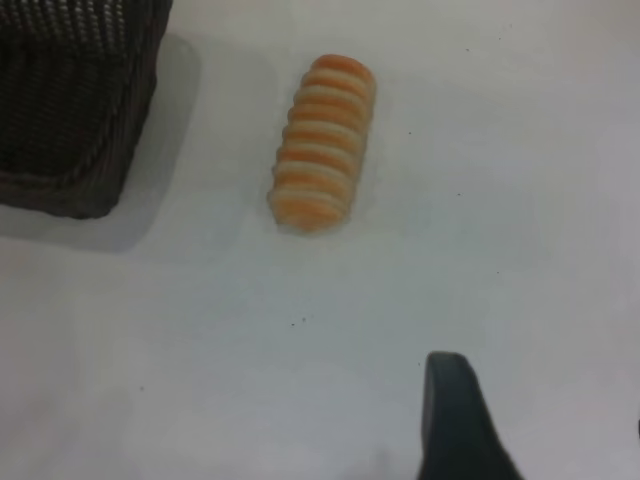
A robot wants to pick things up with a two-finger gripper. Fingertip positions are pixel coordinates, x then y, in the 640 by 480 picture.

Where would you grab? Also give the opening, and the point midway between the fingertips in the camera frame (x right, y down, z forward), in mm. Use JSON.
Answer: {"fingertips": [[271, 136], [377, 159]], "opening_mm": 84, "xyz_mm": [8, -75, 470]}

